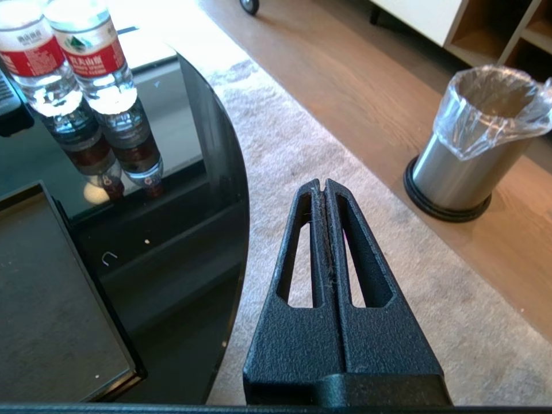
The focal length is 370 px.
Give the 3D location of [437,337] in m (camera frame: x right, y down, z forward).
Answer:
(0.340, 0.276, 0.772)

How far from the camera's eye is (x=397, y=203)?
0.968 meters

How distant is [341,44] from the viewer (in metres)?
1.391

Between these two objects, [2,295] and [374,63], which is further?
[374,63]

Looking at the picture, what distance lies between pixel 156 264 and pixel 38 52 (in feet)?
0.873

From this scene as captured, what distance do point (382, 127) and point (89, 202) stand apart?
92.6 cm

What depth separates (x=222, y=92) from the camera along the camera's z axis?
1209 millimetres

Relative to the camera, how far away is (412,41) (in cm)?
141.3

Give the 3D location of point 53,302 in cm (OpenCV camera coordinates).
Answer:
(-20.5, 8.8, 35.1)

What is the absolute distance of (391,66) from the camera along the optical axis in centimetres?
132.6

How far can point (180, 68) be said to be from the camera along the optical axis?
0.557m

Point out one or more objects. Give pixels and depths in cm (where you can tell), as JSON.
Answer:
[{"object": "black glass worktop", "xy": [198, 172]}, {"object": "tray", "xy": [7, 298], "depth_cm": 35.2}]

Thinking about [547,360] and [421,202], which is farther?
[421,202]

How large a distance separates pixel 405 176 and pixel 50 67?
33.20 inches

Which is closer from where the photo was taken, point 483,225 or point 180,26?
point 483,225

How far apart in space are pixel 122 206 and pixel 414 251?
0.693 m

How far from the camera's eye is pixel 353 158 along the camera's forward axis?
105.7 cm

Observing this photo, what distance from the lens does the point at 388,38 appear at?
1.425 metres
